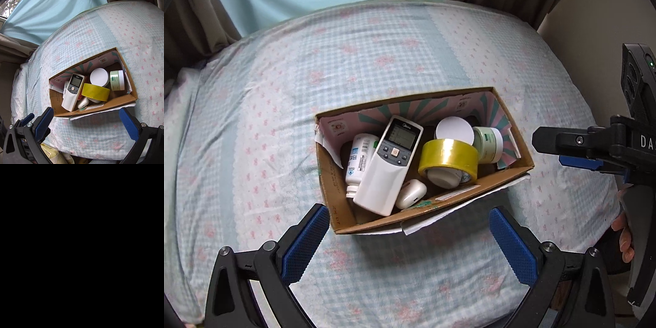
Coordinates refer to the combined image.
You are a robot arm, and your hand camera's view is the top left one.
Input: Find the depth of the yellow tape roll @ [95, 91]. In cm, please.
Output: 23.1 cm
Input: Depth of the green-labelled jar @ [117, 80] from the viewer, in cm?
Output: 21.9 cm
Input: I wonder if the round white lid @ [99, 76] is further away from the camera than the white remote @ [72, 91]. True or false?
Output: false
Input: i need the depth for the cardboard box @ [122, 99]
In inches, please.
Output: 8.0 in
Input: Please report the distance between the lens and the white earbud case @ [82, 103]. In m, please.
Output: 0.306 m
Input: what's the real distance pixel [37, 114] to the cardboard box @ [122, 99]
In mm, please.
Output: 646 mm
